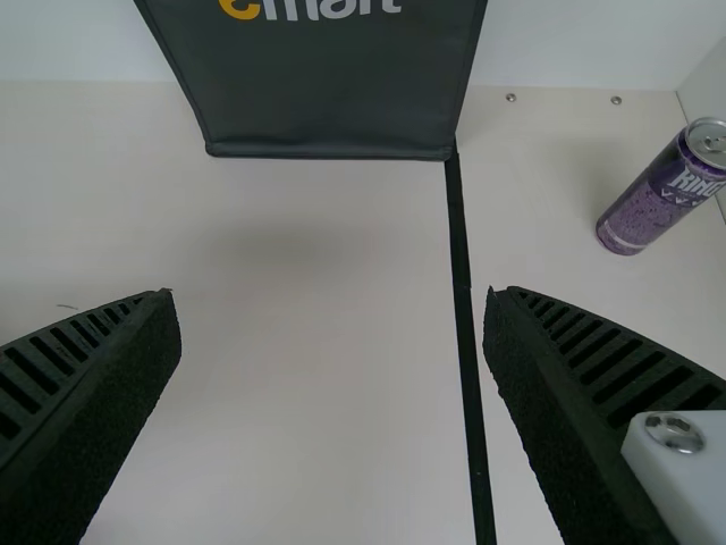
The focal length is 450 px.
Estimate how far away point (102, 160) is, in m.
0.54
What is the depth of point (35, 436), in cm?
6.7
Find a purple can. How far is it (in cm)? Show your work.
Location: (686, 175)
Opposite edges: (649, 166), (689, 211)
Span in pixels = √((689 − 649)² + (211 − 166)²) = 60 px
Physical span ≈ 5.3 cm
Distance from the camera = focal length × physical span ÷ span in pixels = 450 × 5.3 ÷ 60 = 39.8 cm
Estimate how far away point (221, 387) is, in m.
0.42
